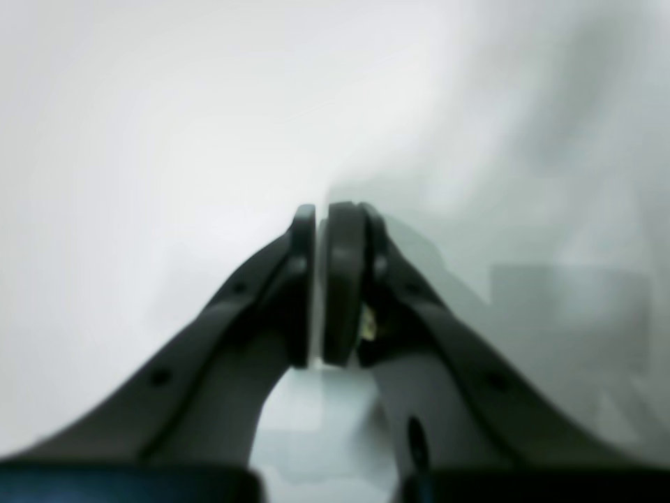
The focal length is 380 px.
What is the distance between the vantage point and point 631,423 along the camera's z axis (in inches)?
4.83

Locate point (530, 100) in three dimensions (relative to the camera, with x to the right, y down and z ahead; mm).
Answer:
(59, -46, 115)

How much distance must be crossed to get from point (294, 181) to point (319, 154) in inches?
0.46

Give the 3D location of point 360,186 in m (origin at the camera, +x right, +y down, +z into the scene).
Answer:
(0.008, -0.021, 0.122)

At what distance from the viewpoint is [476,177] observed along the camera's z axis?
0.390 feet

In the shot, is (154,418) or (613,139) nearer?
(154,418)

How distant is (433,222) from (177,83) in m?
0.094

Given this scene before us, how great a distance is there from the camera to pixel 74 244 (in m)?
0.132

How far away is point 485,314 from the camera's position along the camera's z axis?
123 mm

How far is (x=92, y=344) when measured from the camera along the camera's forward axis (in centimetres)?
13.7

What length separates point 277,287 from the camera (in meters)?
0.086

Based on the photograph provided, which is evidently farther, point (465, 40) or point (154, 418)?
point (465, 40)

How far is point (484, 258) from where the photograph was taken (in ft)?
0.398

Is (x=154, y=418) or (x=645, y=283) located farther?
(x=645, y=283)

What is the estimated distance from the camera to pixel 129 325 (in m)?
0.134

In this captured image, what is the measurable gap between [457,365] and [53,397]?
0.152 metres

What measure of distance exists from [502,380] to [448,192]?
0.232 feet

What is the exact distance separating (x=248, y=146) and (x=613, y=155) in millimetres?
113

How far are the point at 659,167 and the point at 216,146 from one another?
13.8 cm

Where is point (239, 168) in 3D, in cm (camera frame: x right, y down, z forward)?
(-3.1, -2.7, 12.4)

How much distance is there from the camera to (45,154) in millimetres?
129
